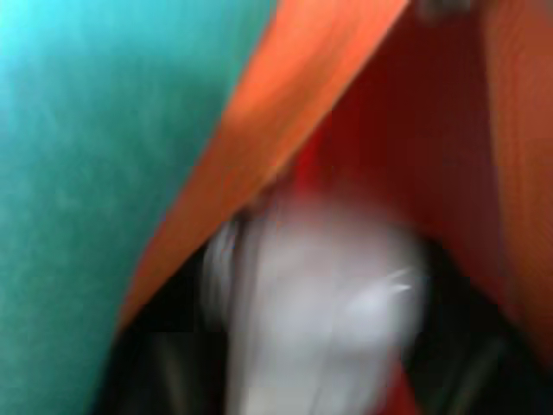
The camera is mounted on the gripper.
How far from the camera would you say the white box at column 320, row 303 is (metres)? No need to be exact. 0.07
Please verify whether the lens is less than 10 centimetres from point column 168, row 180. yes
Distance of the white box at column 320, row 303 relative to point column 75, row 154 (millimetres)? 49
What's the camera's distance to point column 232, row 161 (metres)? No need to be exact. 0.06
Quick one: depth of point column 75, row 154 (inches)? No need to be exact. 2
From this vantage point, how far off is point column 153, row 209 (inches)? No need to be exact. 3
